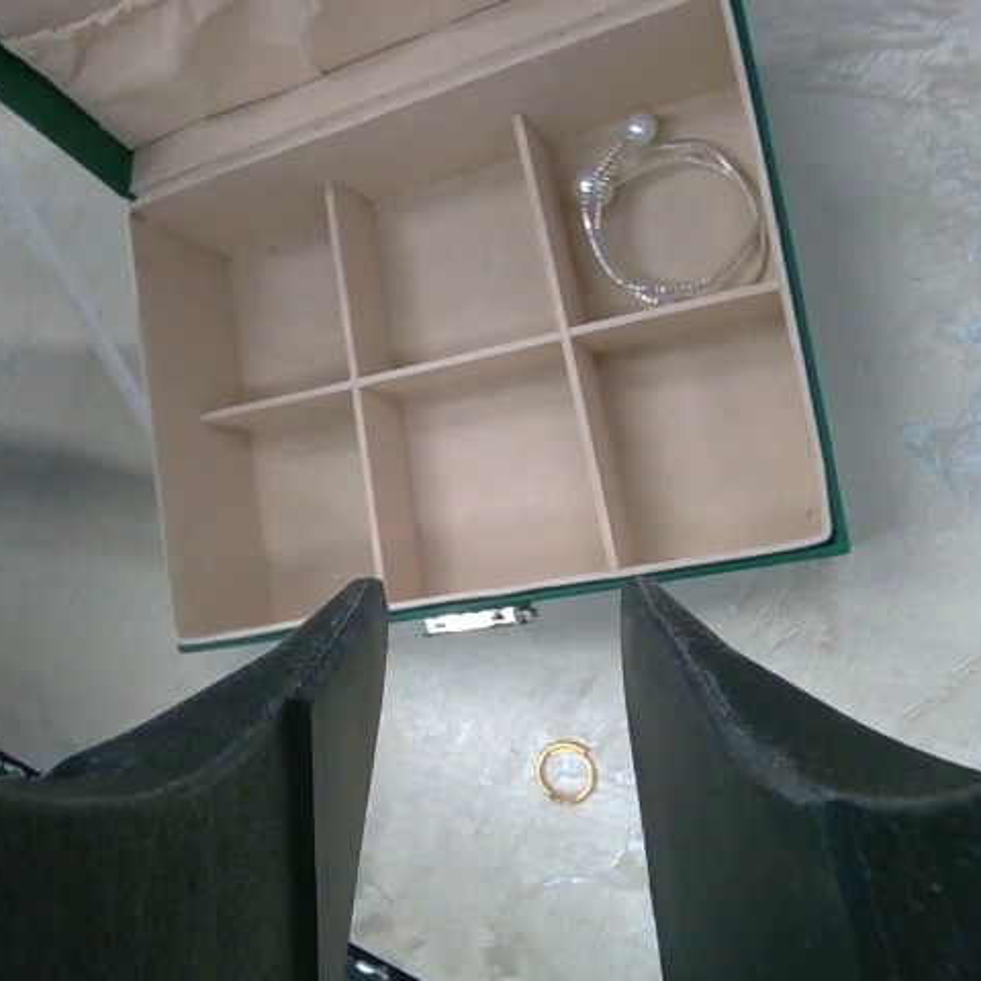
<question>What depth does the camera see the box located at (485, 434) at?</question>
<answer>335 millimetres</answer>
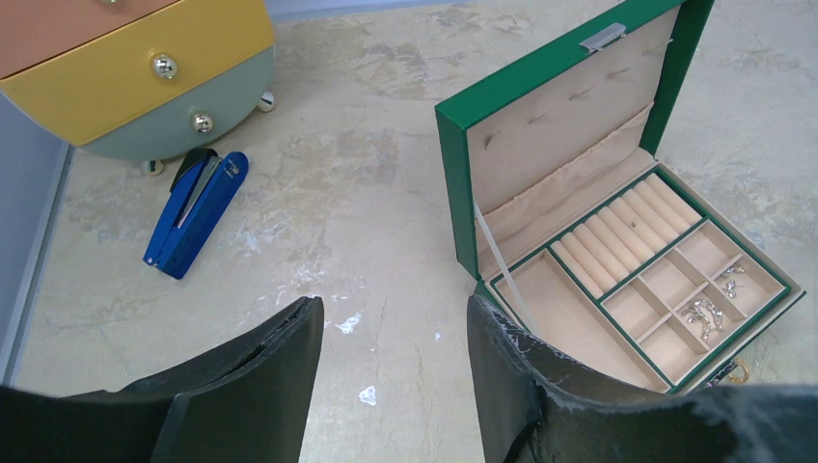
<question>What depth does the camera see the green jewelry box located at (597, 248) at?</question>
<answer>379 millimetres</answer>
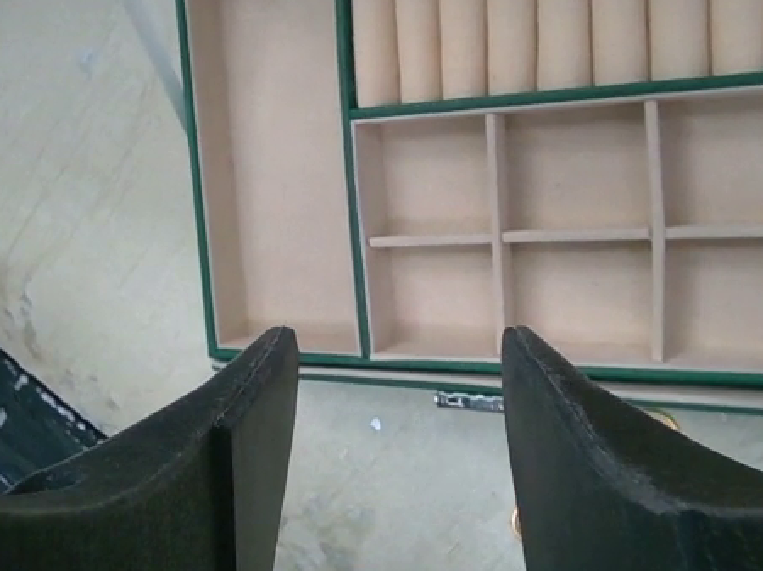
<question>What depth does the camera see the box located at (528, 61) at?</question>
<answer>239 millimetres</answer>
